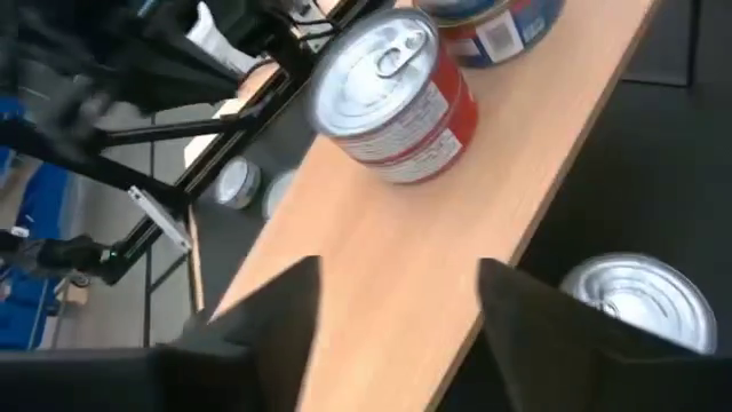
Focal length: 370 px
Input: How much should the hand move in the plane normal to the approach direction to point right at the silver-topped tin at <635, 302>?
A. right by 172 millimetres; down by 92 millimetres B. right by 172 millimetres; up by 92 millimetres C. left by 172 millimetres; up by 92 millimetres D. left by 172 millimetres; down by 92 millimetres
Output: A
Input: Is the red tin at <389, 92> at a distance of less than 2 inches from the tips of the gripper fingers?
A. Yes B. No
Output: B
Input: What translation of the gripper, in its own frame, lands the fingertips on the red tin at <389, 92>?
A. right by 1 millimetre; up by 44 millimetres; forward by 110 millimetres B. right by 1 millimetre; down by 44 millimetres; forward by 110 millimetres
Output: A
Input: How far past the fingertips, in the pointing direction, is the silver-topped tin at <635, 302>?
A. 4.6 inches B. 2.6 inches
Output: A
